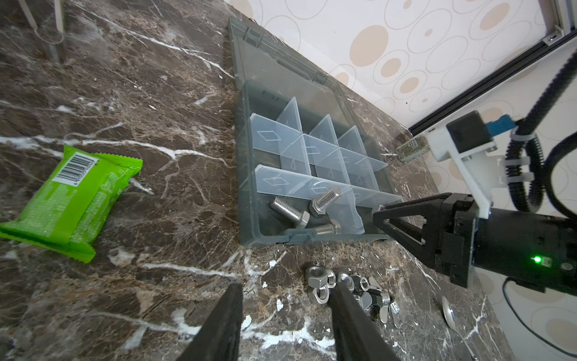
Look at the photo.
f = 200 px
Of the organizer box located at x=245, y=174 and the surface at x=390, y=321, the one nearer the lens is the organizer box located at x=245, y=174.
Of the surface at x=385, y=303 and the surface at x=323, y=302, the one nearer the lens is the surface at x=323, y=302.
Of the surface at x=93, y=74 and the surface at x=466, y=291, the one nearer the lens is the surface at x=93, y=74.
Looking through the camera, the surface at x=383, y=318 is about 27.6 cm away.
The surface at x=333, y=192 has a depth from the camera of 27.1 cm.
